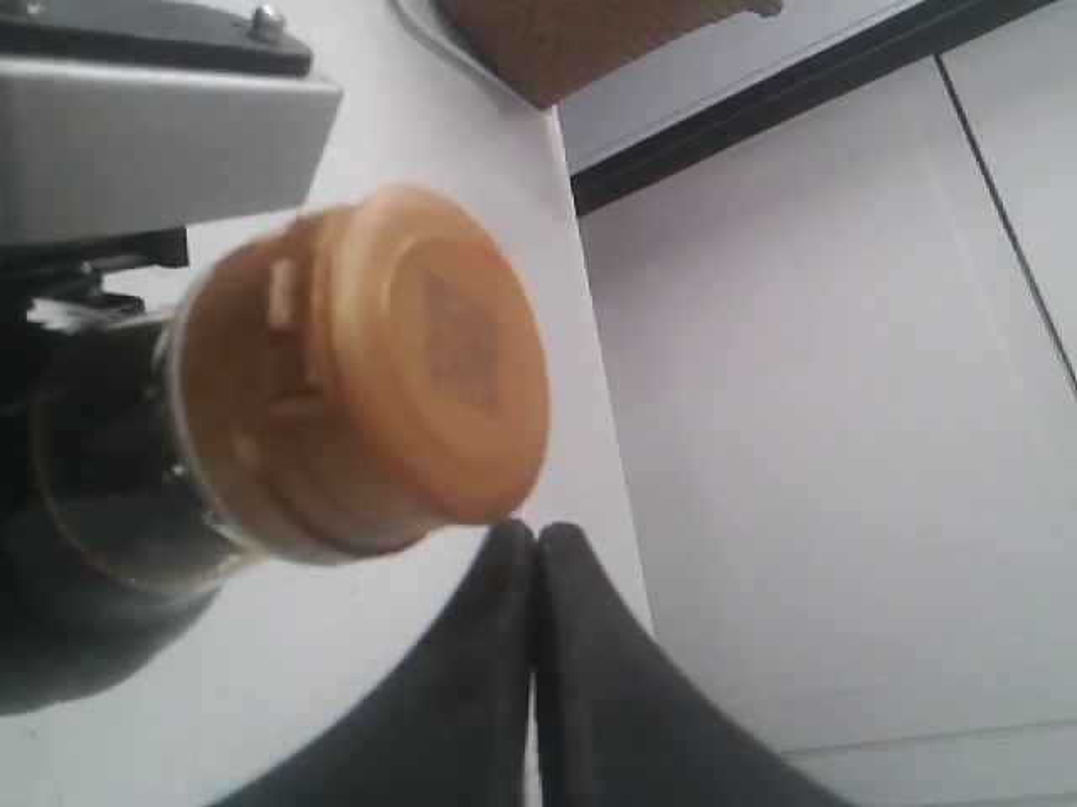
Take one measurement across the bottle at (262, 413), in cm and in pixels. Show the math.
Physical size ≈ 3.4 cm
Edge pixels: (214, 271), (313, 564)
Apparent size = √((313 − 214)² + (564 − 271)²) = 309 px
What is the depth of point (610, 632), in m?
0.087
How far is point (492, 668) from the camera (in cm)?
7.9
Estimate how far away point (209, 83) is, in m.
0.120
